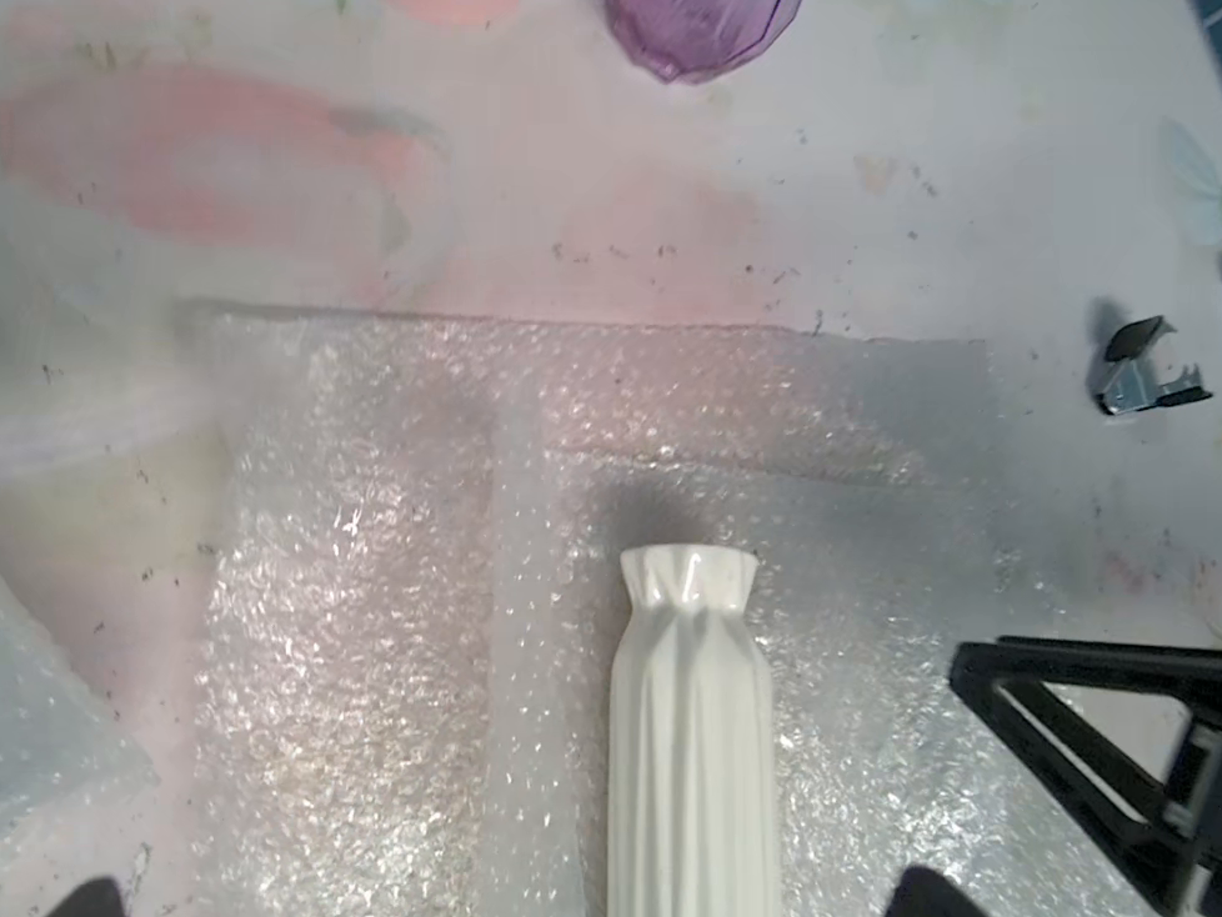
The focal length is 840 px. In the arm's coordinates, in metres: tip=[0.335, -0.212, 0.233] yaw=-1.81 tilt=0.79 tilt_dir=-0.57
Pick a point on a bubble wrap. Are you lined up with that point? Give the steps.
Bubble wrap: pixel (454, 461)
Going straight down, the gripper lands at: (316, 720)
Error right in the image ~ 0.050 m
Error up in the image ~ 0.090 m
Image right, in the arm's axes = (cos(yaw), sin(yaw)) = (cos(-1.81), sin(-1.81)) = (-0.237, -0.972)
Image up, in the arm's axes = (-sin(yaw), cos(yaw)) = (0.972, -0.237)
Move = error right * image right + error up * image up = 0.050 * (-0.237, -0.972) + 0.090 * (0.972, -0.237) = (0.076, -0.070) m
New position = tip + move = (0.335, -0.212) + (0.076, -0.070) = (0.411, -0.282) m
Length of the move = sqrt(0.076**2 + (-0.070)**2) = 0.103 m
Lined up (within 0.02 m)? 0.103 >= 0.02, so no
